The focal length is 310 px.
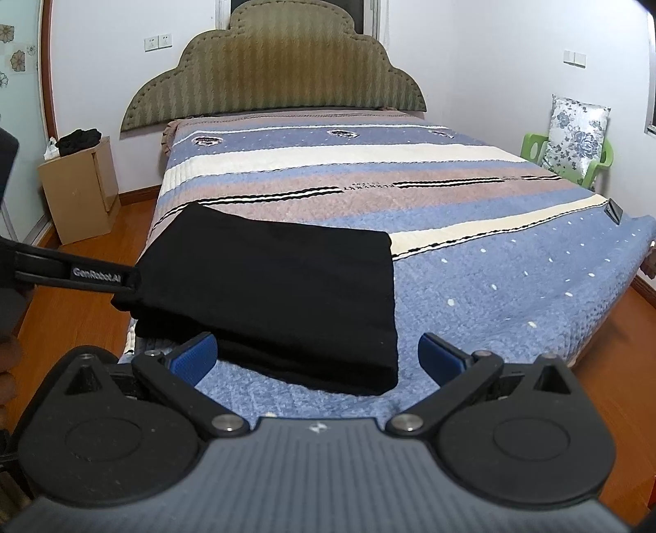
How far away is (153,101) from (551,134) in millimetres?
2376

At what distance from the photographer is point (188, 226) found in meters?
0.343

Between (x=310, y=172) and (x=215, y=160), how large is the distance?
288 mm

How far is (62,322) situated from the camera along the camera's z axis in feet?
2.832

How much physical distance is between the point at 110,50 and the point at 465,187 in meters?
2.019

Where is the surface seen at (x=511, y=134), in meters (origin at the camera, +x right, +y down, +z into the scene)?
(1.376, -0.915, 1.739)

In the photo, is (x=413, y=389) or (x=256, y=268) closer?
(x=413, y=389)

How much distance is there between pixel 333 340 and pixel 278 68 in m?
1.910

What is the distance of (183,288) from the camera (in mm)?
269

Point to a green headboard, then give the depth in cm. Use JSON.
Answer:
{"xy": [270, 69], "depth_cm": 161.9}

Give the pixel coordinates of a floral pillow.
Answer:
[574,135]

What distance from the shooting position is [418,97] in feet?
6.844

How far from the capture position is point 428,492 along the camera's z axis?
0.037 metres

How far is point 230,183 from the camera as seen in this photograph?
2.077ft

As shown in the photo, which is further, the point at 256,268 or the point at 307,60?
the point at 307,60

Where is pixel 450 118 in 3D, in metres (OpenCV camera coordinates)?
(1.117, -1.227, 2.247)

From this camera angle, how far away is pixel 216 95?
1590 mm

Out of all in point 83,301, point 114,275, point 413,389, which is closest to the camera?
point 114,275

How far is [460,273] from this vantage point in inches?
15.23
